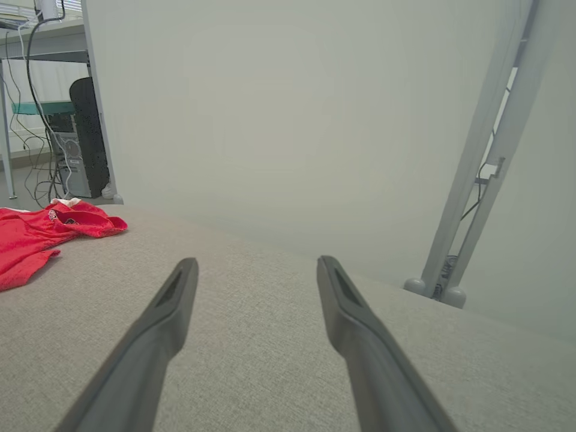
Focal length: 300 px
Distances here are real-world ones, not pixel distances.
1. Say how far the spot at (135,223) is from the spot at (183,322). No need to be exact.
The distance separating the spot at (135,223) and the spot at (183,322) is roughly 47 centimeters.
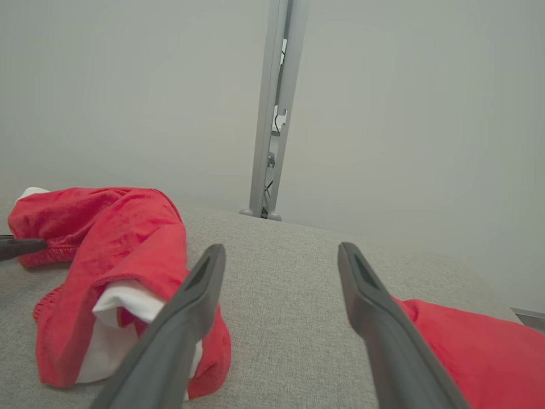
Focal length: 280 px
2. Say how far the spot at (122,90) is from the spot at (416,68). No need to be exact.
The distance separating the spot at (122,90) and the spot at (416,68) is roughly 65 centimeters.
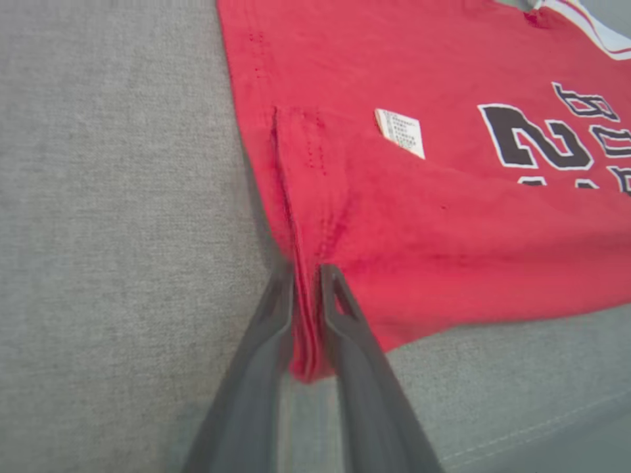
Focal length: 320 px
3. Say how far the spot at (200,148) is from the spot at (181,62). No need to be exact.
The distance separating the spot at (200,148) and the spot at (181,62) is roughly 5 centimeters.
